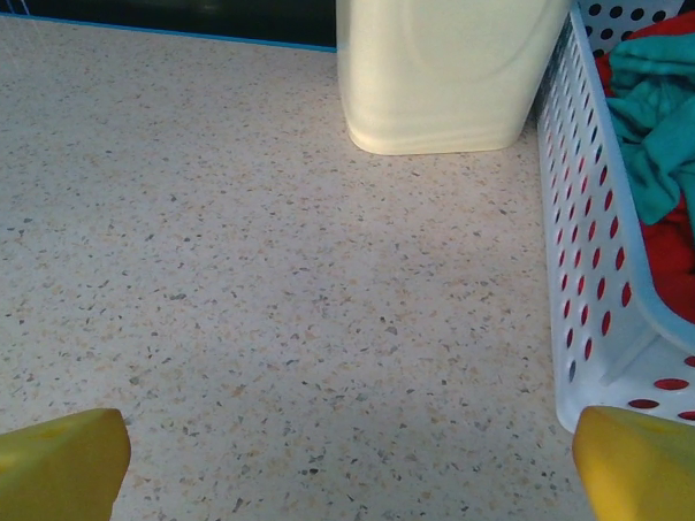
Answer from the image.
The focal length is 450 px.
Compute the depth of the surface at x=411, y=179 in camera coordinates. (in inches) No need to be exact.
11 in

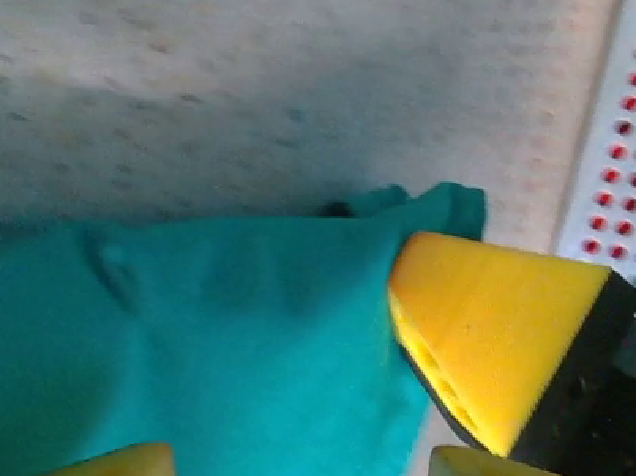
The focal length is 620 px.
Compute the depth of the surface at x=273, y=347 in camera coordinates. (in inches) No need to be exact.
5 in

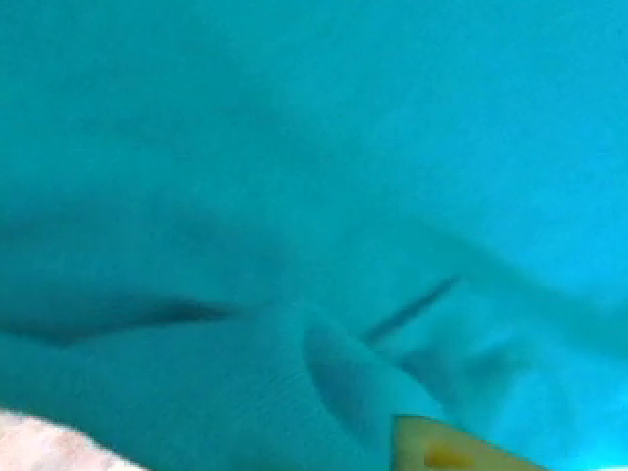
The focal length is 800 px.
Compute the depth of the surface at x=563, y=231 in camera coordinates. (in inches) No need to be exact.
6 in

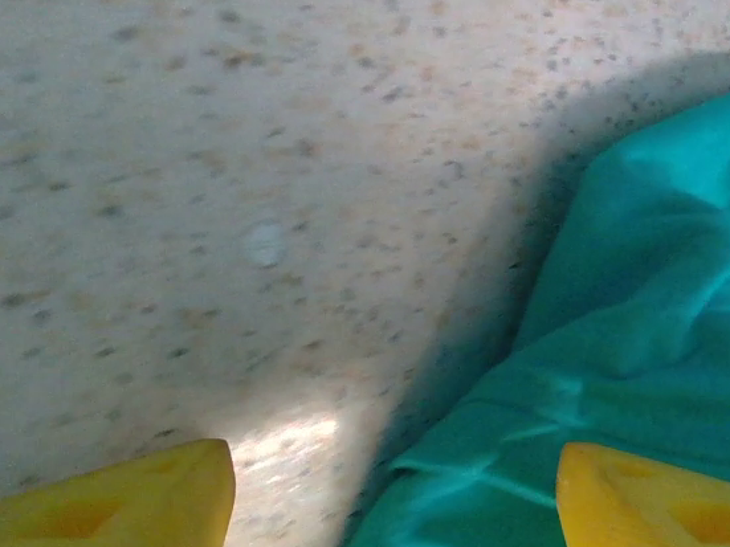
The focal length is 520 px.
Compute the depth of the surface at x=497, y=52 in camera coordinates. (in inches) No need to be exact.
4 in

